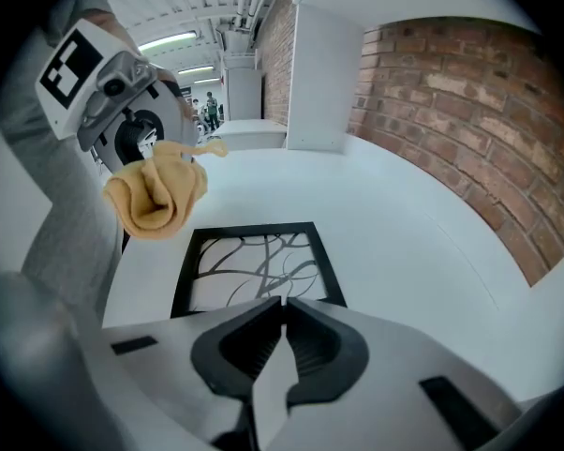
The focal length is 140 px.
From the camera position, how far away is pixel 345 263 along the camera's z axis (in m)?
0.149

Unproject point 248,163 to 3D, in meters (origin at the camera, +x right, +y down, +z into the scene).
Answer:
(-0.088, -0.163, 0.352)

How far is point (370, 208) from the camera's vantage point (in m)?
0.231

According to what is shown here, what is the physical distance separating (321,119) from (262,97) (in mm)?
2122

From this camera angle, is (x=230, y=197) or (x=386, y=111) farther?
(x=386, y=111)

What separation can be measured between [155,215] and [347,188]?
309 millimetres

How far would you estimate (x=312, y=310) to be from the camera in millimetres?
79

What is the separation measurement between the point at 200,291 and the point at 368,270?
17.9cm

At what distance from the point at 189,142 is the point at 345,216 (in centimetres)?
22.0

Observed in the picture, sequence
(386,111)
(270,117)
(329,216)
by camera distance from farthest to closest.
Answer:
(270,117), (386,111), (329,216)

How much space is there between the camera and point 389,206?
9.48 inches

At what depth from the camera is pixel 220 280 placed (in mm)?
127

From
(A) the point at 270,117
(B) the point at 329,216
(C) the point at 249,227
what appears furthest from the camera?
(A) the point at 270,117

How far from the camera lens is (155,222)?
0.080 meters

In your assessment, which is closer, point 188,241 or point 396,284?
point 396,284

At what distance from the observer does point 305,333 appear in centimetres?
7.3

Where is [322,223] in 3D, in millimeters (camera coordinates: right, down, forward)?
(58, -3, 195)

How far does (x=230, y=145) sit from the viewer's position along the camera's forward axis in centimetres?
89.8

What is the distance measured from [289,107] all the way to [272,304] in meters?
0.516

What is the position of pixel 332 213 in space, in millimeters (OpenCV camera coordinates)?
(79, -19, 214)

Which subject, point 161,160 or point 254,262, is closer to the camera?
point 161,160

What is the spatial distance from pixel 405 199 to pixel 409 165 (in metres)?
0.094

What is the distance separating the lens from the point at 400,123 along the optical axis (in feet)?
1.003
